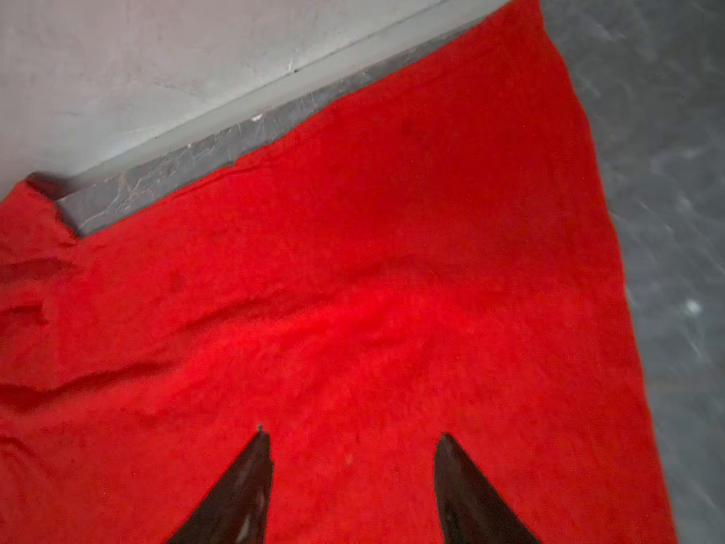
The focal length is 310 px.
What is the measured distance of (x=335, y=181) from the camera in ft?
0.638

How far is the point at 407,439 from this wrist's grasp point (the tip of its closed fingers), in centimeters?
9.2

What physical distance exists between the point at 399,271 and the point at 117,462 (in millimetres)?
271

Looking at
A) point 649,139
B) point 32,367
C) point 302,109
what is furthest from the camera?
point 32,367

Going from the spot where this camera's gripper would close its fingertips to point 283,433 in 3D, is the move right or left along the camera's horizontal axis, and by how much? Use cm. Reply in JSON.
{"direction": "left", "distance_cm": 4.8}

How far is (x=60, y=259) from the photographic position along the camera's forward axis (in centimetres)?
27.5

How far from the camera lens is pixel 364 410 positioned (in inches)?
7.14

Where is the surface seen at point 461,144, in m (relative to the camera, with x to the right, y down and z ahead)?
(0.055, -0.066, 0.172)

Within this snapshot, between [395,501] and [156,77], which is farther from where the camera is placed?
[156,77]

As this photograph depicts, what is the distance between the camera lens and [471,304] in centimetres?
16.6

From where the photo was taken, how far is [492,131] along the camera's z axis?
16.8 cm

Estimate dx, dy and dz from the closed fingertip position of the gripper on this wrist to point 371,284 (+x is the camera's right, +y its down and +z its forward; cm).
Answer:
(0.8, -4.3, 9.0)

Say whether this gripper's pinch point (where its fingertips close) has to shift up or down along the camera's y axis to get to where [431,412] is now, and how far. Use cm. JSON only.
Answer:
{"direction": "down", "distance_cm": 2.2}

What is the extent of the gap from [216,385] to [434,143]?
20.8cm

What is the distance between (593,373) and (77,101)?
361 mm

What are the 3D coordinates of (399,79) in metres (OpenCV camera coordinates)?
(0.022, -0.109, 0.185)

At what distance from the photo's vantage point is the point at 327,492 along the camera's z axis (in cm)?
18.6

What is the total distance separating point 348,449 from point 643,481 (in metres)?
0.142

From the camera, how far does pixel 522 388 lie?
0.513 ft

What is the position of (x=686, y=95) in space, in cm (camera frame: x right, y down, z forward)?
(14.7, -7.5, 14.3)

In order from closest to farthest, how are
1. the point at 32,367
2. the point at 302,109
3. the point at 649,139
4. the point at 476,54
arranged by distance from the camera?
the point at 649,139 → the point at 476,54 → the point at 302,109 → the point at 32,367

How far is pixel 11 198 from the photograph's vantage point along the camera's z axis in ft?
0.965

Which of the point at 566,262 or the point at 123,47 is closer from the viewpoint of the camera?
the point at 566,262

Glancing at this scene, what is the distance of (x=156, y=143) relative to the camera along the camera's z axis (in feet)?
0.842

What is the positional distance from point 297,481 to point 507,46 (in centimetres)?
26.8

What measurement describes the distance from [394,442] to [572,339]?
10.6 cm

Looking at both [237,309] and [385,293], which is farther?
[237,309]
